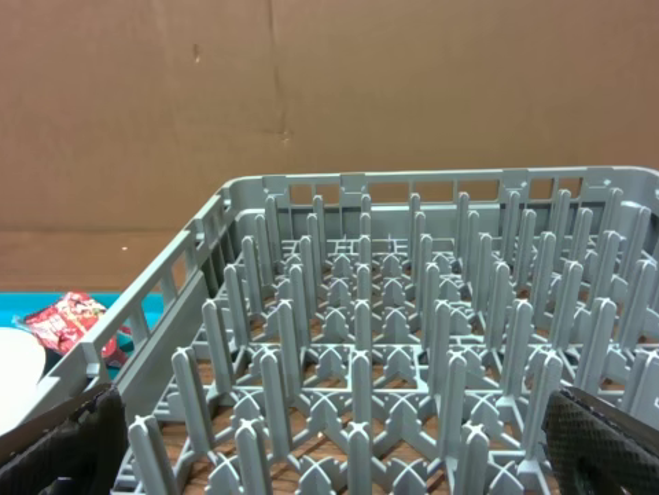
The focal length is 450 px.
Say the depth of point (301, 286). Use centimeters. 38 cm.
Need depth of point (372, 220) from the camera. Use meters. 0.55 m.
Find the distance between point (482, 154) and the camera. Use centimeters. 57 cm.
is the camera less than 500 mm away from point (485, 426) Yes.
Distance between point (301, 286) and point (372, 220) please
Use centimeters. 20 cm.
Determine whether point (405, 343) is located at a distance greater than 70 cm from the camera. No.
